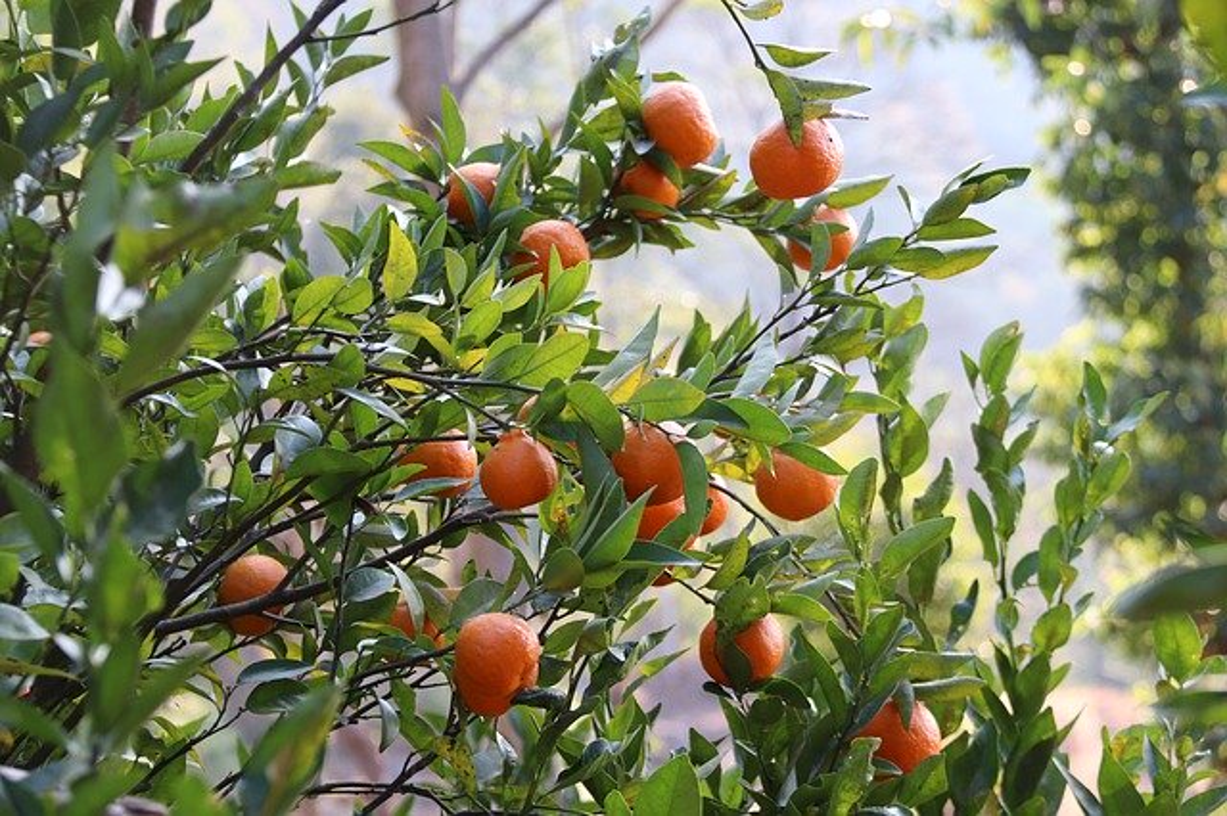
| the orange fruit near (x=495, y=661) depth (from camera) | 1.36 meters |
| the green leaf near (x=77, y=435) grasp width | 0.04 meters |
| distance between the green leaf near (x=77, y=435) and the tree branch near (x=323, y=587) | 0.52 meters |
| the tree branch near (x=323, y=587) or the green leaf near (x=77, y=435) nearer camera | the green leaf |
